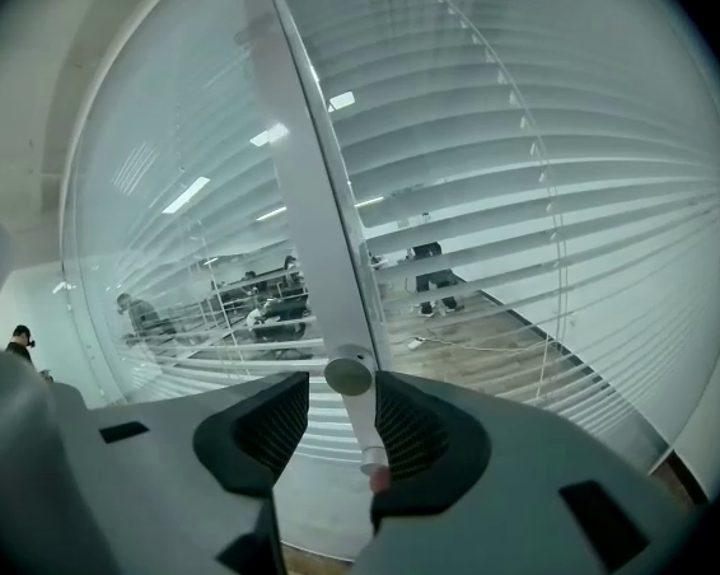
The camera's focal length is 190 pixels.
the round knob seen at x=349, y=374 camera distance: 0.111 m.
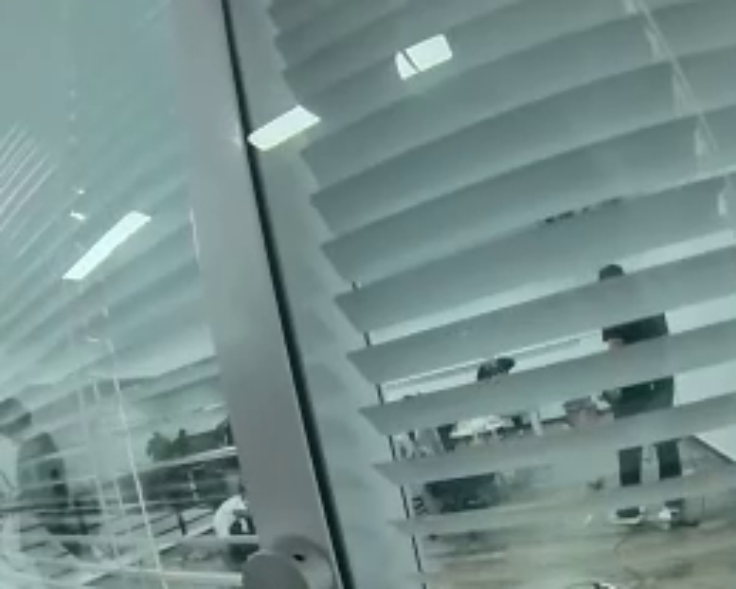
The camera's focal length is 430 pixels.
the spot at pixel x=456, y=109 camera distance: 0.172 m.
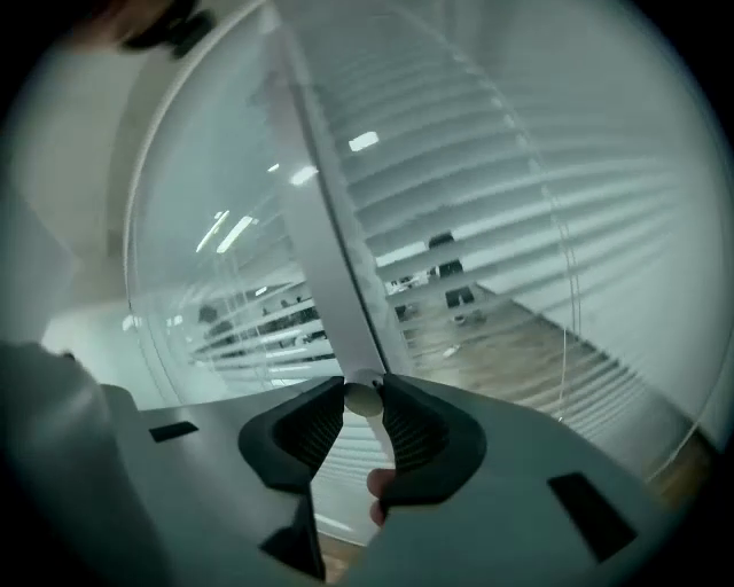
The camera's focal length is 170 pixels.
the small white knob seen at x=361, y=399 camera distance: 0.102 m.
